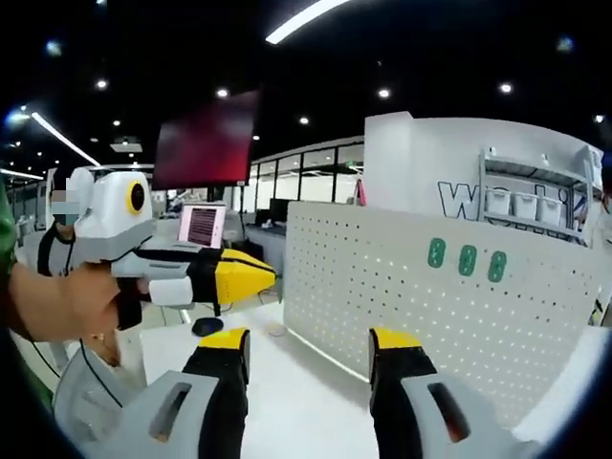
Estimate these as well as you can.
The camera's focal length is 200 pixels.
Between the point at (233, 294) and the white table @ (287, 402), the lens is nearest to the point at (233, 294).
For the plate @ (382, 287) versus the point at (250, 134), the deeper object is the point at (250, 134).
The z-distance from the camera to the laptop @ (202, 227) is 79.3 centimetres.
Between the point at (393, 165) and the point at (272, 161), the one closer to the camera is the point at (393, 165).
